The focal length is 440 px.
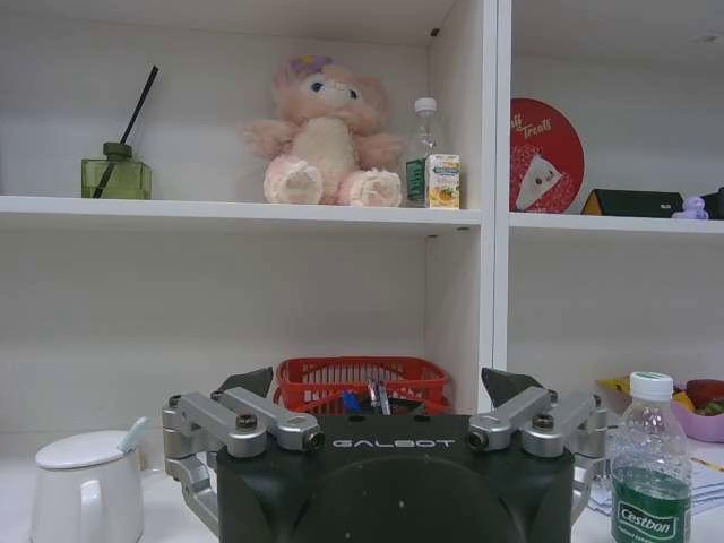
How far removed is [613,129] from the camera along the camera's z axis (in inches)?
32.39

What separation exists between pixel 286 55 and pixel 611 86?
0.599 metres

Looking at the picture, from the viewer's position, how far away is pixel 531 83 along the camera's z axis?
0.798 meters

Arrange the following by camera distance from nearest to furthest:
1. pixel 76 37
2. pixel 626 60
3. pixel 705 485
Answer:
1. pixel 705 485
2. pixel 76 37
3. pixel 626 60

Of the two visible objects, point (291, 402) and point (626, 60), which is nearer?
point (291, 402)

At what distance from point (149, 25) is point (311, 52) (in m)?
0.259

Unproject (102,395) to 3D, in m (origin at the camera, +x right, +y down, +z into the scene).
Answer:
(-0.407, 0.193, 0.705)

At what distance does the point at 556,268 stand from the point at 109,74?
2.725 ft

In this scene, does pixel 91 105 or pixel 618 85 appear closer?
pixel 91 105

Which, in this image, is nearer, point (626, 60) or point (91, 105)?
point (91, 105)

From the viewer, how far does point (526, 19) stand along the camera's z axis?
679mm

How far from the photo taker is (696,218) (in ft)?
2.112

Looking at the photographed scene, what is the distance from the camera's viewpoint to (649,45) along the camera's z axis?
0.750 metres

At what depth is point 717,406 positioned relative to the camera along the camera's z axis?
688mm

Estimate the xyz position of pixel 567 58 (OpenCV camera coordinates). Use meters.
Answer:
(0.384, -0.396, 0.797)

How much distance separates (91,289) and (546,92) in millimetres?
856

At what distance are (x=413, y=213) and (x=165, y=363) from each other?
474 mm

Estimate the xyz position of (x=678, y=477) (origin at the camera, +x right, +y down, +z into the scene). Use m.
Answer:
(0.264, 0.166, 0.360)

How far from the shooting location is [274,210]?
0.510m

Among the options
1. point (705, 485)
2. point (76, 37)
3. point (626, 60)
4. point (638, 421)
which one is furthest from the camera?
point (626, 60)

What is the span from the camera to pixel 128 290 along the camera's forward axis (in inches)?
27.88

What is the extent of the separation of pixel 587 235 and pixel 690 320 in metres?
0.401

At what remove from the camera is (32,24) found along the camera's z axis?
680 millimetres
